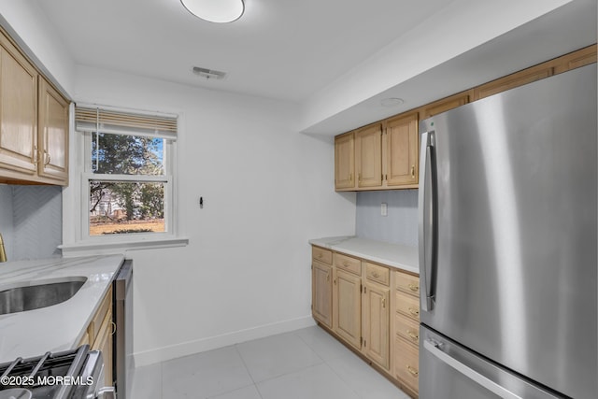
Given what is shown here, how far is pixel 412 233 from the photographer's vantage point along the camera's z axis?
8.52 ft

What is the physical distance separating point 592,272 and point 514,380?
19.7 inches

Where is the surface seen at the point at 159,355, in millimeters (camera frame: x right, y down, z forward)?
(-1162, 1299, 2412)

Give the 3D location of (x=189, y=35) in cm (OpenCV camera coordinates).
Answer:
(-68, -101, 179)

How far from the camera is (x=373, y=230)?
308 cm

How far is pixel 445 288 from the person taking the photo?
1.34m

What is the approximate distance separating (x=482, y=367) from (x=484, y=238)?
528mm

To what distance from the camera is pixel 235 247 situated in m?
2.74

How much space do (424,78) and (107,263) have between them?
237 centimetres

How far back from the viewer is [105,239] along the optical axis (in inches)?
91.9

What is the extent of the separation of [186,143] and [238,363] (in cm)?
190

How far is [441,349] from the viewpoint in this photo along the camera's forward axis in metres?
1.38

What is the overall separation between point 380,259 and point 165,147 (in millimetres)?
2045

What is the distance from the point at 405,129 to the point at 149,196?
7.33 ft

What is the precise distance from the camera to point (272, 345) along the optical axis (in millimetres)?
2668

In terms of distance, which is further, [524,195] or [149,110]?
[149,110]

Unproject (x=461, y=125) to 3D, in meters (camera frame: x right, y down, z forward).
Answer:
(0.70, -0.32, 1.26)

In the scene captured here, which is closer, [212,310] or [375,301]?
[375,301]

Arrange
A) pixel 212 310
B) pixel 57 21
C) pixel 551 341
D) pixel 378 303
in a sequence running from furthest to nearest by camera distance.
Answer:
pixel 212 310 > pixel 378 303 > pixel 57 21 > pixel 551 341

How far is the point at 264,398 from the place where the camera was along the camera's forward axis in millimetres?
1943

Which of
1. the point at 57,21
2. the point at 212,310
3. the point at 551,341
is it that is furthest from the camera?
the point at 212,310

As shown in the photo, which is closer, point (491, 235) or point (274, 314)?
point (491, 235)

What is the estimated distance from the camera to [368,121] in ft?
8.54
